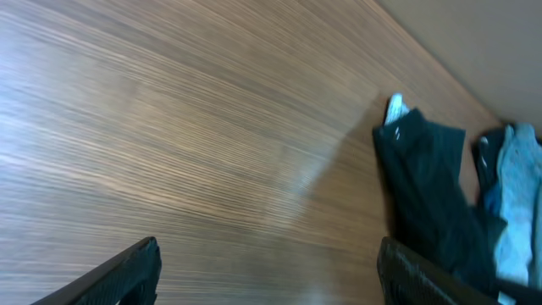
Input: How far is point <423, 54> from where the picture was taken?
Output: 19.9 inches
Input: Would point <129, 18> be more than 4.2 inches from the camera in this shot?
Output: yes
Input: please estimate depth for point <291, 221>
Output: 12.8 inches
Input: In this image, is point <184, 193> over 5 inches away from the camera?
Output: yes
